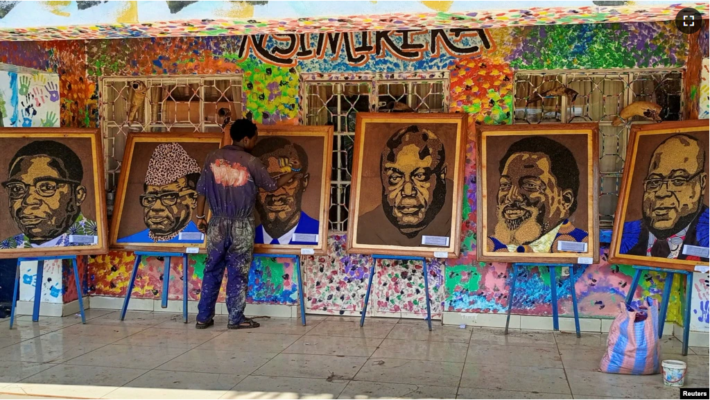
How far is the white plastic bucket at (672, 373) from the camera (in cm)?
436.3
